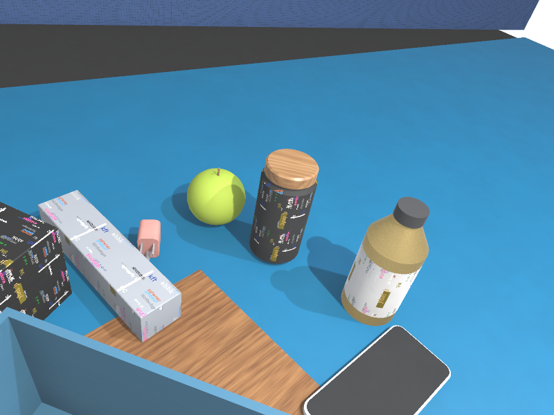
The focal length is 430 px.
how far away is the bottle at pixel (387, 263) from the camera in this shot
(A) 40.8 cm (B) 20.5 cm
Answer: A
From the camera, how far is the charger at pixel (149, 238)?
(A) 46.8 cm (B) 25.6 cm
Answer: A
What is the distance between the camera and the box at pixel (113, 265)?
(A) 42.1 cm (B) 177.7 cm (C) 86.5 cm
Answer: A
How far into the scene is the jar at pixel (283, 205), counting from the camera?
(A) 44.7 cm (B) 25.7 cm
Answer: A
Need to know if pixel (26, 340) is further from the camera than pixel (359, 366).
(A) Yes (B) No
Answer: B
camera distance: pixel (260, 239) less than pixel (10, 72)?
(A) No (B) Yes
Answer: B
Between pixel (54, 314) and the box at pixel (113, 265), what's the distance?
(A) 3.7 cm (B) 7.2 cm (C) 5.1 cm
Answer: B
